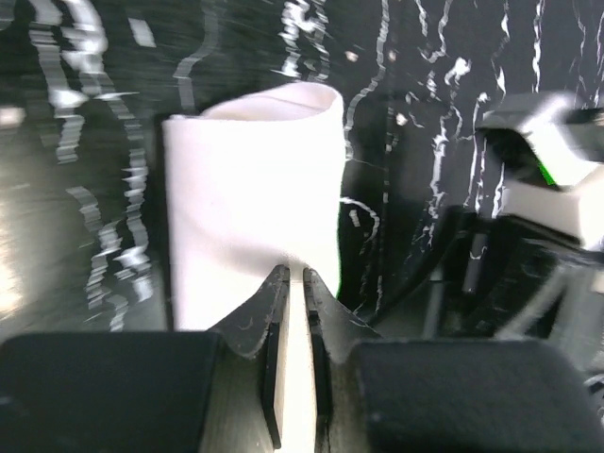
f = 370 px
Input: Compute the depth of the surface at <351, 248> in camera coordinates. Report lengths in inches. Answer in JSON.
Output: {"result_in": 8.8}
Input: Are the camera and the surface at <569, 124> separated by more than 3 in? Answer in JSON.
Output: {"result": true}
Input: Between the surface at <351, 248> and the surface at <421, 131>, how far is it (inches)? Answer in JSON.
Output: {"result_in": 3.3}
